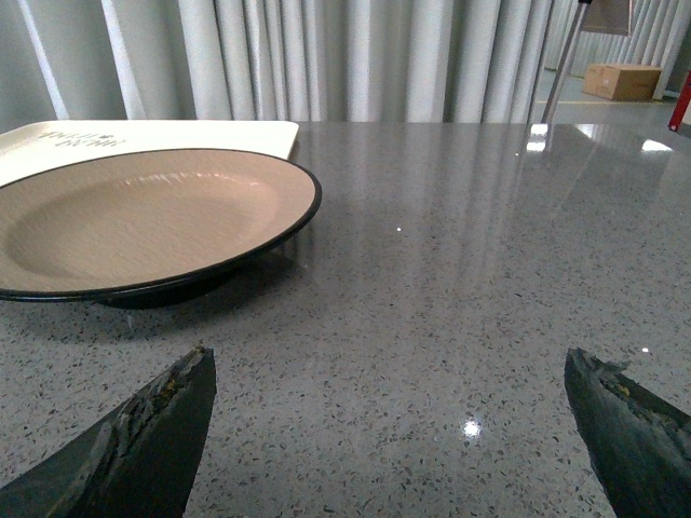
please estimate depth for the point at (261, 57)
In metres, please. Approximately 0.634 m
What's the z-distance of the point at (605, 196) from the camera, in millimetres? Approximately 419 mm
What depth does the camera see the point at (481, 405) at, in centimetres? Approximately 19.5 cm
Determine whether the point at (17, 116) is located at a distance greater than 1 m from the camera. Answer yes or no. No
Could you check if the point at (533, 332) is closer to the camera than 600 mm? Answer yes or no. Yes
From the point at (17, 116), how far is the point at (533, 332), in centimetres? Approximately 84.7 cm
